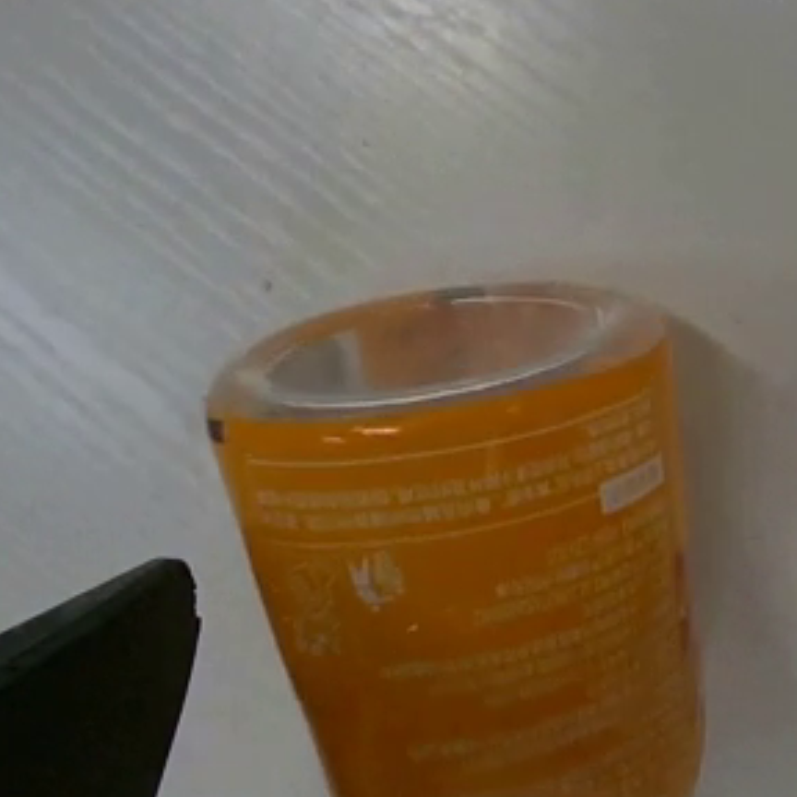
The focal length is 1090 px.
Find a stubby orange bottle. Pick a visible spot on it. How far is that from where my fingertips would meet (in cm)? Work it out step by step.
Where the fingertips would meet: pixel (499, 588), depth: about 14.9 cm
Stubby orange bottle: pixel (452, 469), depth: about 11.9 cm
Forward = object depth - fingertip depth = 11.9 - 14.9 = -3.0 cm
Right of the fingertips: about -0.4 cm
Down from the fingertips: about -1.7 cm
Distance = sqrt(forward^2 + right^2 + down^2) = sqrt((-3.0)^2 + (-0.4)^2 + (-1.7)^2) = 3.5 cm
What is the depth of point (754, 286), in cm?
17.3
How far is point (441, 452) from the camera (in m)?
0.119
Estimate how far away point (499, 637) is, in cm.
12.7
